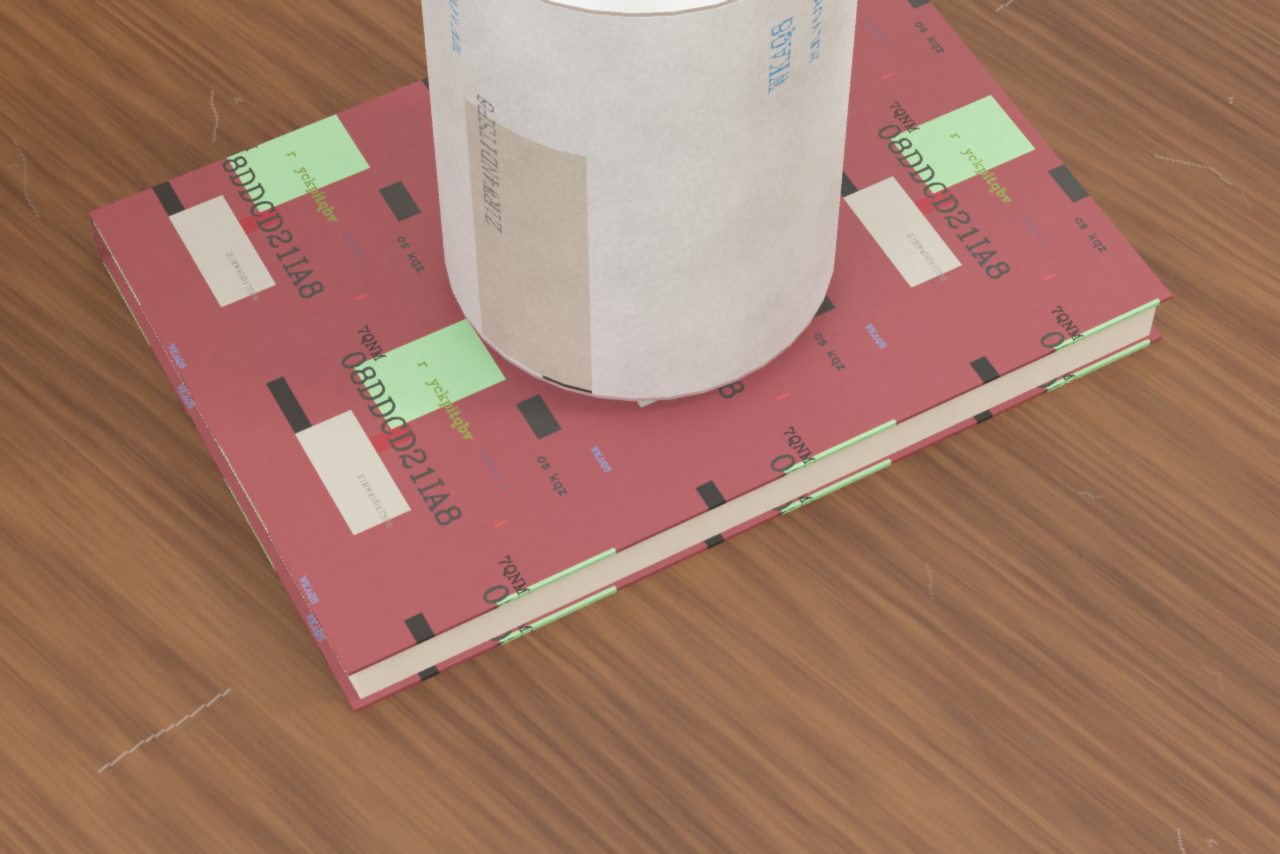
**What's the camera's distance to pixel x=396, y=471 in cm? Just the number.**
52.0

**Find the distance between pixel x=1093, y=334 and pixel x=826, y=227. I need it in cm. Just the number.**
5.9

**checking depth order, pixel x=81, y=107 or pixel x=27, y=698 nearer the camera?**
pixel x=27, y=698

